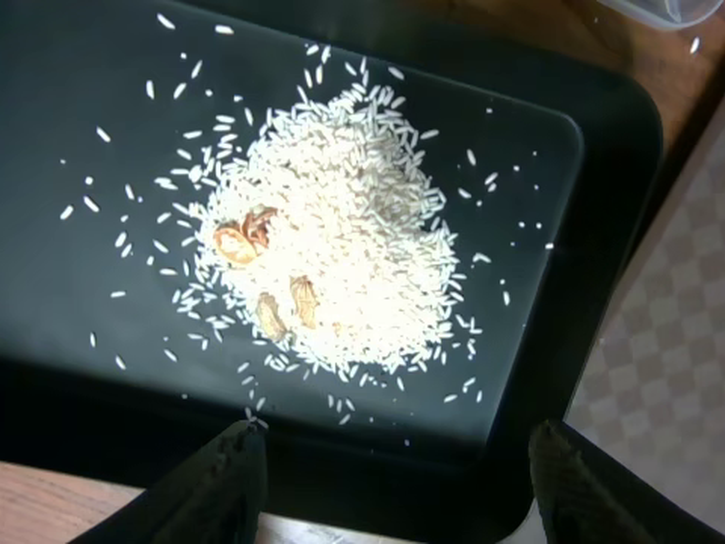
how much further forward from fingertips to the black tray seen at x=30, y=399
(in inches) 3.6
left or right to line up w/ the black tray seen at x=30, y=399? left
